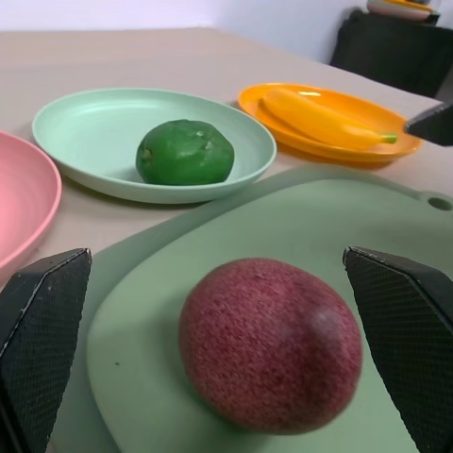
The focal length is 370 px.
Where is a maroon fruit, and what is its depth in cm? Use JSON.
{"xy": [270, 339], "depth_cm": 10.7}
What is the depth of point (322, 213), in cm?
26.7
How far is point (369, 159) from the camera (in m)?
0.328
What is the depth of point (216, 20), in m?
0.814
